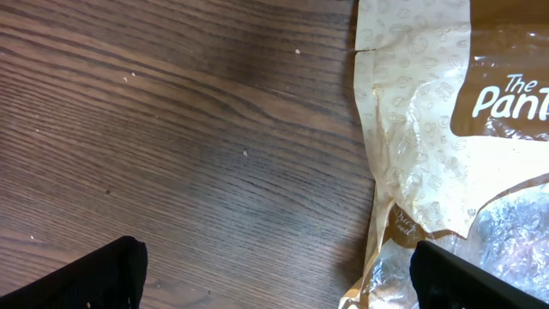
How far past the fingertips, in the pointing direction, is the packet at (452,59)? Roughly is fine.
5 centimetres.
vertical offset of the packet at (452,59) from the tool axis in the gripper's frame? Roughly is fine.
Up by 6 centimetres.
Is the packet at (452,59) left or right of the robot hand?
Right.
